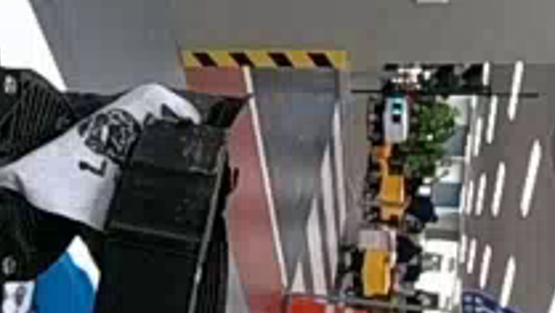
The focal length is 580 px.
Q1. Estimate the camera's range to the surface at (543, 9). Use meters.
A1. 2.307 m

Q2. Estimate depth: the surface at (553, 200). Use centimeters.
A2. 599.1 cm

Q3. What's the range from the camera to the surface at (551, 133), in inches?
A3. 248.1 in

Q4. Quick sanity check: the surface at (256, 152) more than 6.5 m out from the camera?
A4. nope

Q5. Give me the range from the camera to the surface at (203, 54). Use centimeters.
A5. 277.9 cm

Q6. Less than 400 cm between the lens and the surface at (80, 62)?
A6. yep

